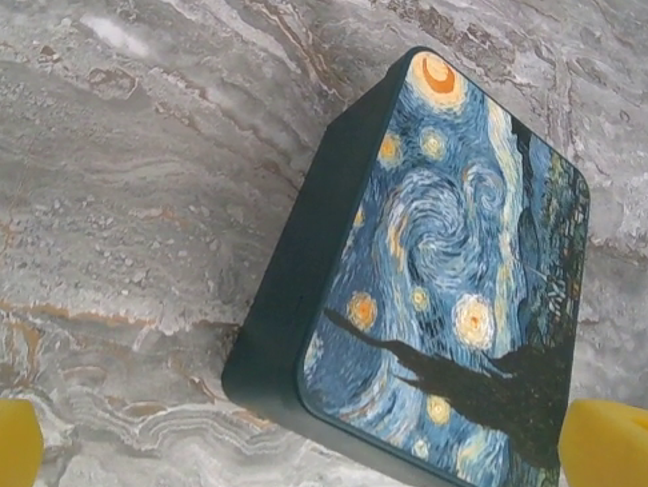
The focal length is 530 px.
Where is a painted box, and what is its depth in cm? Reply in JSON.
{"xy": [446, 274], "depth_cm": 21.0}
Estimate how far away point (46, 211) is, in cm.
21.8
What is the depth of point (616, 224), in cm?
41.1
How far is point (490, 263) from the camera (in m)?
0.22
